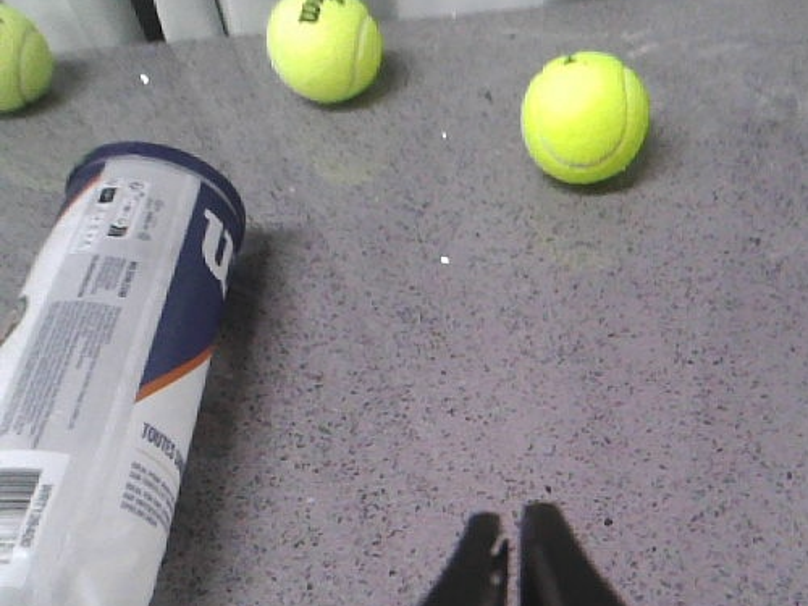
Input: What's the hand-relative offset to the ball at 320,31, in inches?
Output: 4.6 in left; 3.2 in up; 15.9 in forward
